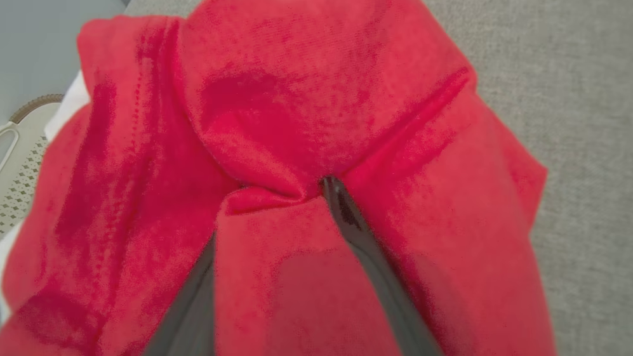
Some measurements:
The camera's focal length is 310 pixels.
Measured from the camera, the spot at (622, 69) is 4.6 in away.
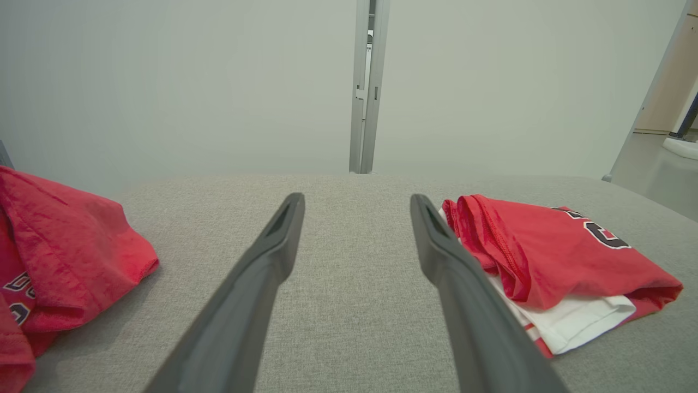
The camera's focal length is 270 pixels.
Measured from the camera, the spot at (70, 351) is 7.8 in away.
